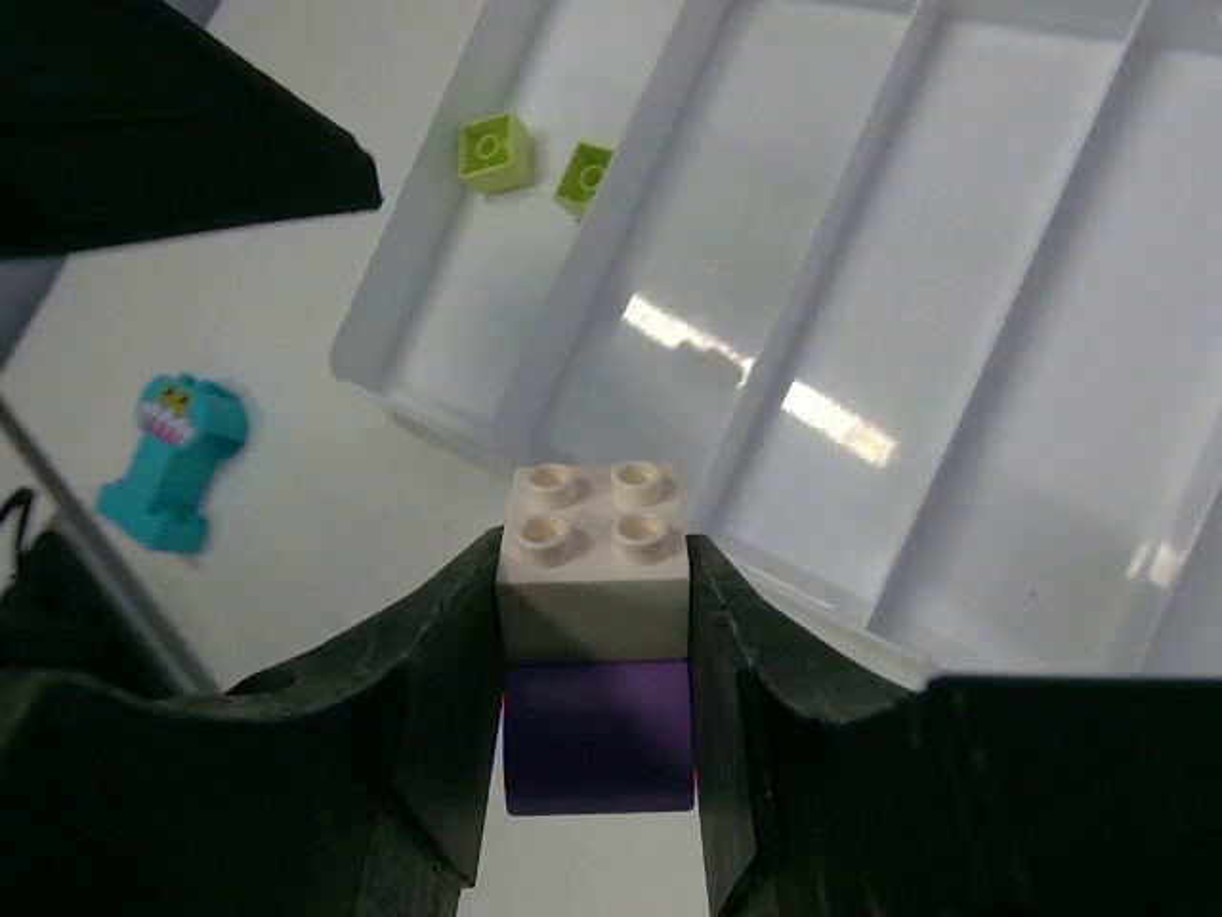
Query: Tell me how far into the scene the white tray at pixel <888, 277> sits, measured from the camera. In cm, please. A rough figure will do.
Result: about 32 cm
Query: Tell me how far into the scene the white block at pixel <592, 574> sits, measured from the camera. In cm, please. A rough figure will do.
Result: about 12 cm
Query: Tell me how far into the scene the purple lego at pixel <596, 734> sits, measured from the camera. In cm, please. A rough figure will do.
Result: about 12 cm
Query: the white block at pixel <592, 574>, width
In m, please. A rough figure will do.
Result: about 0.03 m
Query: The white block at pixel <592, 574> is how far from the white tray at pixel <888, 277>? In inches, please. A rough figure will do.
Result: about 10 in
